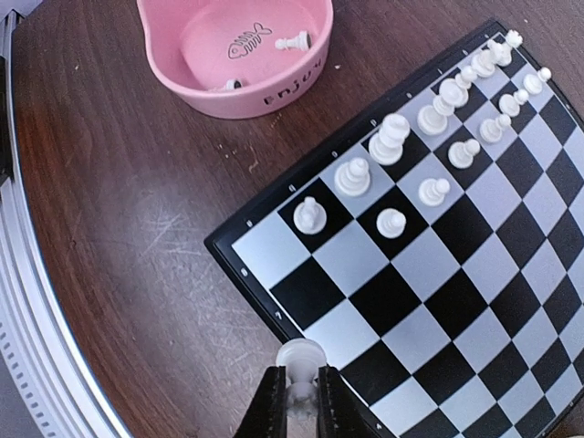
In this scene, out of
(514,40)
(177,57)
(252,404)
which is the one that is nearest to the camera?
(252,404)

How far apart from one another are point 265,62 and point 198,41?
0.200ft

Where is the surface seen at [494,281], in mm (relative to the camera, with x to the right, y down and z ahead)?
(121, 40, 160)

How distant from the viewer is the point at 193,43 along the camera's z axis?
0.665ft

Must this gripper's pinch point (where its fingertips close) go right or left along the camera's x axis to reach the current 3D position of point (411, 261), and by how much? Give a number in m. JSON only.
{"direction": "right", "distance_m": 0.063}

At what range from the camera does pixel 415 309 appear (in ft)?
0.54

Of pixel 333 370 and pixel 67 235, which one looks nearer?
pixel 333 370

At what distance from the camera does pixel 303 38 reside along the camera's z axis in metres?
0.18

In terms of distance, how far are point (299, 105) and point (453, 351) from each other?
7.33 inches

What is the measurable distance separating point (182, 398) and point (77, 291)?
11.8 cm

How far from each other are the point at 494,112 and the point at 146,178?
24.6cm

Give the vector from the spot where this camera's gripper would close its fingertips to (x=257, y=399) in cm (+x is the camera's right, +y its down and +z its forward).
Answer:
(-1.2, -0.6, -2.0)

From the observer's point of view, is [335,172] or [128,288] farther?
[128,288]

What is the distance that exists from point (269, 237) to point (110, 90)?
0.624 feet

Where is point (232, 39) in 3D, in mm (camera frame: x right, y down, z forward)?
(-47, -130, 199)

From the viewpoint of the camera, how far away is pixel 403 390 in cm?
15.8

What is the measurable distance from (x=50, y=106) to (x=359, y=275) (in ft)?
1.03

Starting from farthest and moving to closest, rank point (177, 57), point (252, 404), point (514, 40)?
point (177, 57) > point (514, 40) > point (252, 404)

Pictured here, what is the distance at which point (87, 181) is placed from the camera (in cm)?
20.8

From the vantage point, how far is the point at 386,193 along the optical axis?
0.17m

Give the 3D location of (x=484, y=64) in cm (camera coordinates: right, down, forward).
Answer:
(12.5, -10.1, 16.3)

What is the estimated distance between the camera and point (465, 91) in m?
0.17

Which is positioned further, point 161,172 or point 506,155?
point 161,172

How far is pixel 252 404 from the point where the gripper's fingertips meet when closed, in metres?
0.03

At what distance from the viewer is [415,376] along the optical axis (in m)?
0.16

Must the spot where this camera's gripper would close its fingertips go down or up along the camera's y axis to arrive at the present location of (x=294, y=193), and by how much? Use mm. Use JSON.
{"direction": "up", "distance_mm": 67}

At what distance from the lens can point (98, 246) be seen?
0.20 metres
